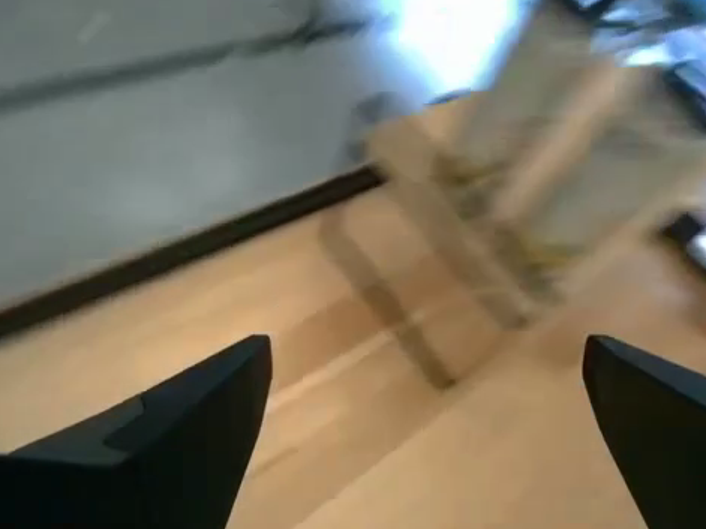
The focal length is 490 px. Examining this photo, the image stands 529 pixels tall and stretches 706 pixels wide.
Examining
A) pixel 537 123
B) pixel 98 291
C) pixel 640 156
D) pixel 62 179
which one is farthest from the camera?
pixel 62 179

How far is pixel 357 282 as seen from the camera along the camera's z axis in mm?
489

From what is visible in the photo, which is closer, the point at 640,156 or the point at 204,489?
the point at 204,489

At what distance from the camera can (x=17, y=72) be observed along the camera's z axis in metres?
1.646

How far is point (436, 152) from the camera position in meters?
0.352

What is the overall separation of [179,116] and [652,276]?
156.9 cm

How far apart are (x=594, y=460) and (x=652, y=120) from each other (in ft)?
1.138

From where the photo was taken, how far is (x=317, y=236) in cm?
50.7

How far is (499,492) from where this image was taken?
40.8 centimetres

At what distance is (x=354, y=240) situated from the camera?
1.691 ft

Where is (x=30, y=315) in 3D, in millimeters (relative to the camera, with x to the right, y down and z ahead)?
(-255, 41, 396)

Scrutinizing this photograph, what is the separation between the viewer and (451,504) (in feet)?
1.296

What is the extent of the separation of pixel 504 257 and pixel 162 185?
1420mm

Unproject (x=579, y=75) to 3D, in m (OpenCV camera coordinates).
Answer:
(0.122, -0.101, 0.254)

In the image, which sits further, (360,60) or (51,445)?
(360,60)

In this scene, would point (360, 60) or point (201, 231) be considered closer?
point (201, 231)

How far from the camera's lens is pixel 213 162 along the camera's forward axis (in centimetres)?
162.7

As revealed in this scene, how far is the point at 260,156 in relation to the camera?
5.522 ft

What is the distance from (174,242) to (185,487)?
1.341ft

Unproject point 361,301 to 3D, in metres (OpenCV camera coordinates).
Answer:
(0.010, 0.037, 0.478)

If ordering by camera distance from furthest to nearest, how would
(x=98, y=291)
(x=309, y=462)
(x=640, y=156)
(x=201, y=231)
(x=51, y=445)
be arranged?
1. (x=201, y=231)
2. (x=98, y=291)
3. (x=309, y=462)
4. (x=640, y=156)
5. (x=51, y=445)

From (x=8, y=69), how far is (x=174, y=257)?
166.5cm

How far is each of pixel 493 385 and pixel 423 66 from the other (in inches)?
78.27
